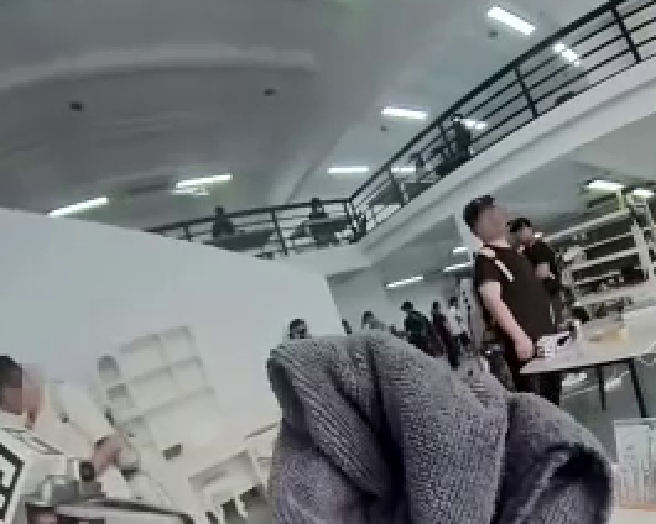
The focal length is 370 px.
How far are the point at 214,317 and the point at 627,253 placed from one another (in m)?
4.374

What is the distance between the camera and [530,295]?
183.4 centimetres

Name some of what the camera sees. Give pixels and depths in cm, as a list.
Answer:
- cloth [412,512]: 7.3 cm

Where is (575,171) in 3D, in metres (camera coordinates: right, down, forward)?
(2.937, -1.326, 4.108)

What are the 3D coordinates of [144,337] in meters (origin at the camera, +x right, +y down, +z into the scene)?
(-1.655, 0.583, 3.354)

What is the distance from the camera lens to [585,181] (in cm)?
439.8

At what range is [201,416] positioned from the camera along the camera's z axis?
3.270m

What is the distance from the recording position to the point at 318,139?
6.131 metres

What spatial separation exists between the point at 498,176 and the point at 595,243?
1359 millimetres

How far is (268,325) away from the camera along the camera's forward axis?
4.045m

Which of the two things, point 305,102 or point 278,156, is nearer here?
point 305,102

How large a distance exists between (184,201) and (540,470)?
6.873 metres

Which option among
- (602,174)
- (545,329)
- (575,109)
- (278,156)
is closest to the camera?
(545,329)

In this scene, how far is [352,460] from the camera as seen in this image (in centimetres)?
8.4

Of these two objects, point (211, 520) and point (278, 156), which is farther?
point (278, 156)

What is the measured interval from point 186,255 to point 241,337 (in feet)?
3.244

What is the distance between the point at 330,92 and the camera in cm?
550.8

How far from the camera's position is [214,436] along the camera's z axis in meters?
3.220
